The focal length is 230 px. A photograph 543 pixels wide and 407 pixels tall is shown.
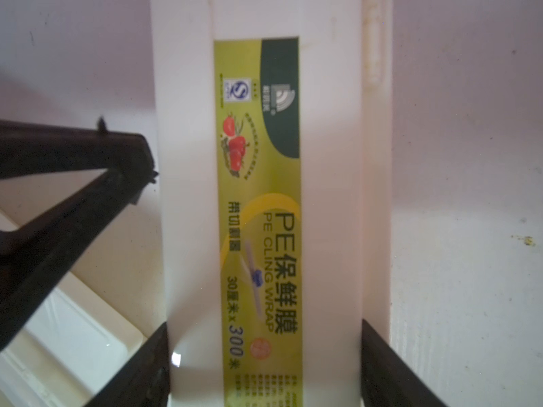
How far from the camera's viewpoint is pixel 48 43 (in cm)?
25.5

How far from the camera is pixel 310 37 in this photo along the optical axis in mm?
80

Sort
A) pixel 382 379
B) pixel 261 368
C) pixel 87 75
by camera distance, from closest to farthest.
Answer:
1. pixel 382 379
2. pixel 261 368
3. pixel 87 75

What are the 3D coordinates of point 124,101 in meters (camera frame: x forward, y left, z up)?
(0.234, 0.153, 0.099)

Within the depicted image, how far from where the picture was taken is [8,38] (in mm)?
269

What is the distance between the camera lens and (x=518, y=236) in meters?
0.16

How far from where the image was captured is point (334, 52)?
0.266 feet

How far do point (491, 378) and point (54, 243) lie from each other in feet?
0.91

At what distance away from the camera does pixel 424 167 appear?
17.2 cm

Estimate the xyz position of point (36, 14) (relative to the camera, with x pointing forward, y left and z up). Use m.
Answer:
(0.257, 0.270, 0.204)

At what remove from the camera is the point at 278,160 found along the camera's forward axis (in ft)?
0.27

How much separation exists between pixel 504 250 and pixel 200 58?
0.731ft

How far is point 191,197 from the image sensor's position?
0.09 meters

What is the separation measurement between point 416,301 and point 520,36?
0.19 m

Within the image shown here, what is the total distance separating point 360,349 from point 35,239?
0.13 m

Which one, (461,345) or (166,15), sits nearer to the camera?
(166,15)

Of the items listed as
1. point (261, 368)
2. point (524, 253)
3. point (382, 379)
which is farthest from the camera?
point (524, 253)

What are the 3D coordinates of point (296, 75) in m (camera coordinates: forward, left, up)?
(0.080, -0.009, 0.042)

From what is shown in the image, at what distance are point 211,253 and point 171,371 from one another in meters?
0.05

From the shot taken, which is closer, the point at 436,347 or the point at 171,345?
the point at 171,345

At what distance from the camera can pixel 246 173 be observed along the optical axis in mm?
84

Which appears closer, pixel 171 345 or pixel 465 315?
pixel 171 345

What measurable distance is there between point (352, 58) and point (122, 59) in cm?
25.3
